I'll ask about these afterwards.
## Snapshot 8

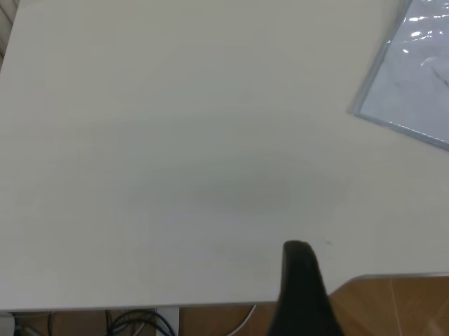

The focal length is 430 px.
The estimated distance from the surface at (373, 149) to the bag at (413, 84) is 11.2cm.
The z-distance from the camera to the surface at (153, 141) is 53.2cm.
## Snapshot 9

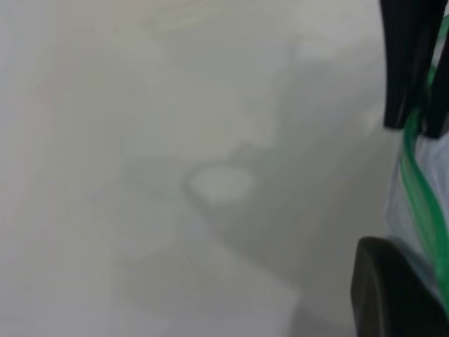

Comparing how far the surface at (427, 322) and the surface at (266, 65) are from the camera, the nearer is the surface at (427, 322).
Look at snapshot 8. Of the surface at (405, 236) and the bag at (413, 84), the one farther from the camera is the bag at (413, 84).
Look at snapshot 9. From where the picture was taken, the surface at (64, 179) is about 32.2cm away.
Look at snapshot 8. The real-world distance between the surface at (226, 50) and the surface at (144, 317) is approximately 82.1cm.
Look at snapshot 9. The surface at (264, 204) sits 30.6cm from the camera.
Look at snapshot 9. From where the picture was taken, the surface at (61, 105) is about 36.3cm away.
